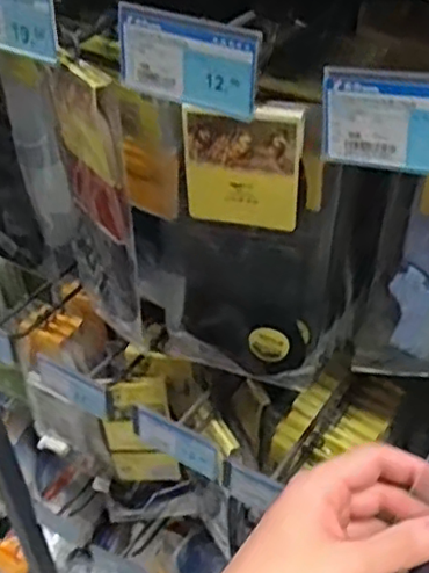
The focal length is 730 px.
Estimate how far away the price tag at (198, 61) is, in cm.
36.9
